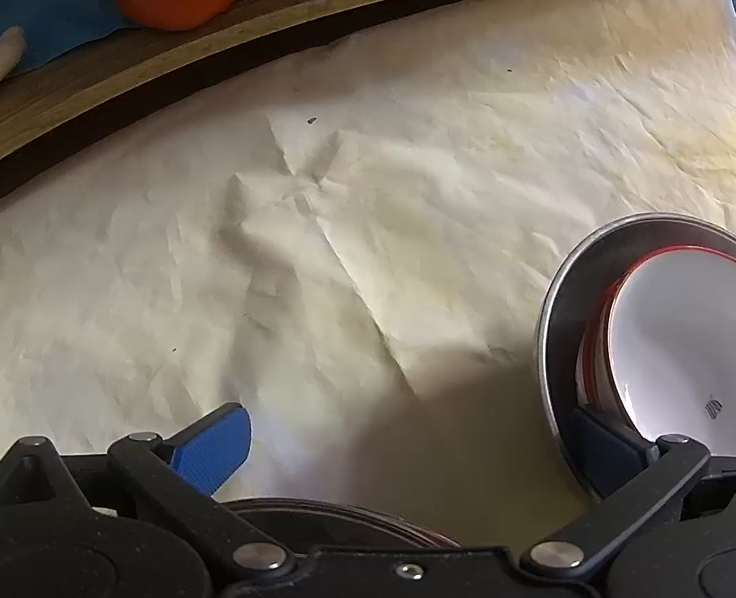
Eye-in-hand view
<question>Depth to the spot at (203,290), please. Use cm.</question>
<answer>Roughly 22.0 cm.</answer>
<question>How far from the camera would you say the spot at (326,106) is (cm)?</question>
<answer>Around 26.1 cm.</answer>
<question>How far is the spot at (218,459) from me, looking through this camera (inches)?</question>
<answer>Depth: 5.0 in.</answer>
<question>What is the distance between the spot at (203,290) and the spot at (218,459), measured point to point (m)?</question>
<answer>Around 0.109 m.</answer>
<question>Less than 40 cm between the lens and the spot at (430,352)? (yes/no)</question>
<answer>Yes.</answer>
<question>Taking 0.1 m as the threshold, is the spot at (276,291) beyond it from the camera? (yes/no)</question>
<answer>Yes.</answer>
